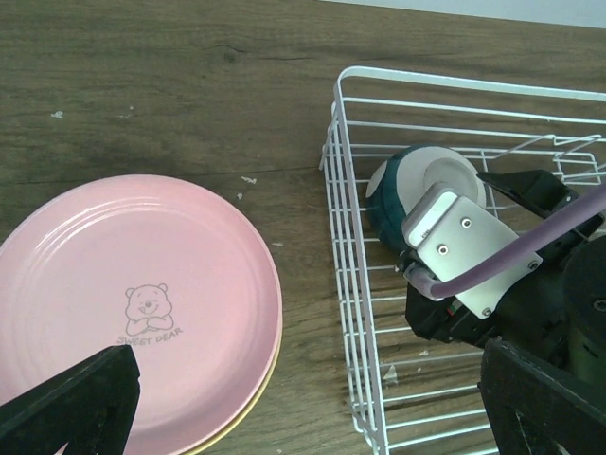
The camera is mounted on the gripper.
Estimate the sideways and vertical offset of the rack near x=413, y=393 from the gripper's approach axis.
right: 0.102 m, down: 0.221 m
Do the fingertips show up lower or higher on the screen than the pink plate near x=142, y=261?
lower
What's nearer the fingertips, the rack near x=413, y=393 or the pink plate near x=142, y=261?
the pink plate
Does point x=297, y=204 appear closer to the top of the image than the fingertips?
yes
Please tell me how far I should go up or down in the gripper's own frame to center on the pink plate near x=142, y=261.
down: 0.070 m
